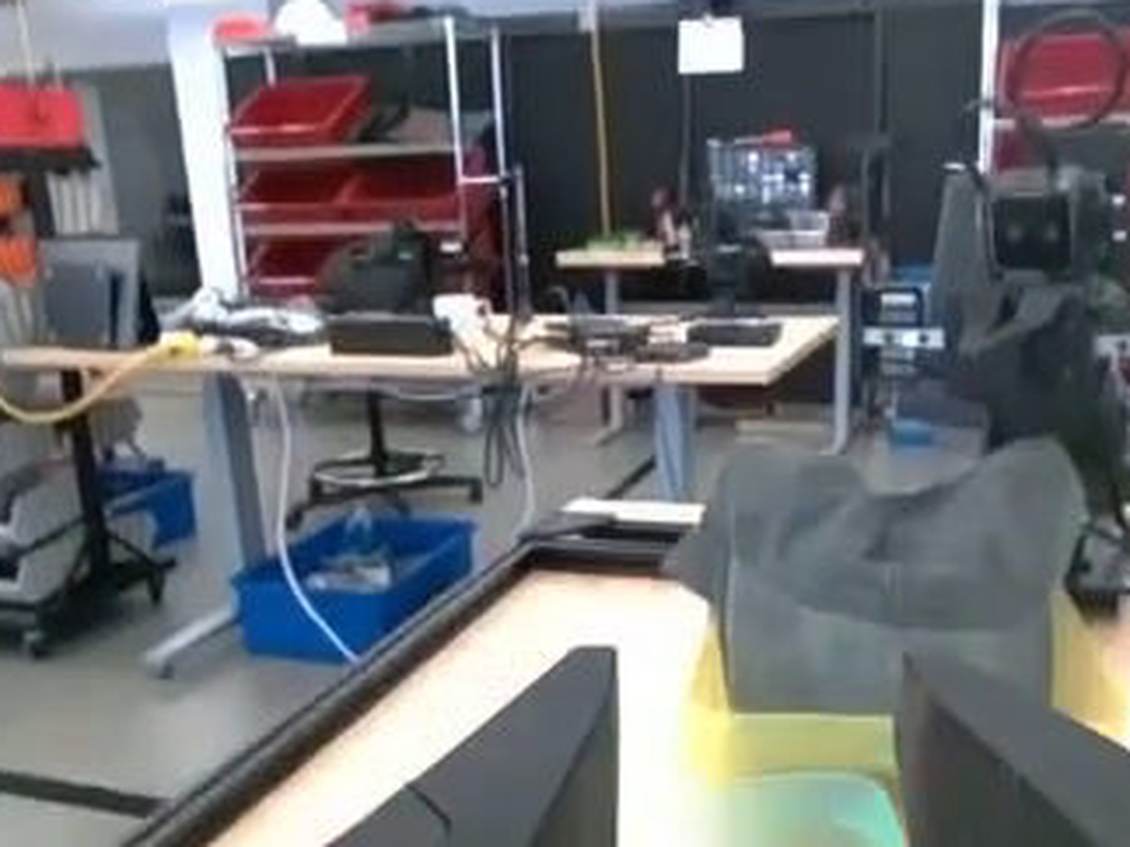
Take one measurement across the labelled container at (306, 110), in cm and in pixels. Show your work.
Real span ≈ 61.0 cm
Edge pixels: (236, 112), (362, 112)
Apparent span = 362 − 236 = 126 px
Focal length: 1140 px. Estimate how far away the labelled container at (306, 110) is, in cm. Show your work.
Distance from the camera = focal length × real span ÷ apparent span = 1140 × 61.0 ÷ 126 = 551.9 cm
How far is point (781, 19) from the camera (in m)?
4.949
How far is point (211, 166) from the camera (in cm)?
520.4
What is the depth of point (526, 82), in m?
5.223
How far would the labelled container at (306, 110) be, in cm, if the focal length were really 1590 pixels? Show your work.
Distance from the camera = focal length × real span ÷ apparent span = 1590 × 61.0 ÷ 126 = 769.8 cm
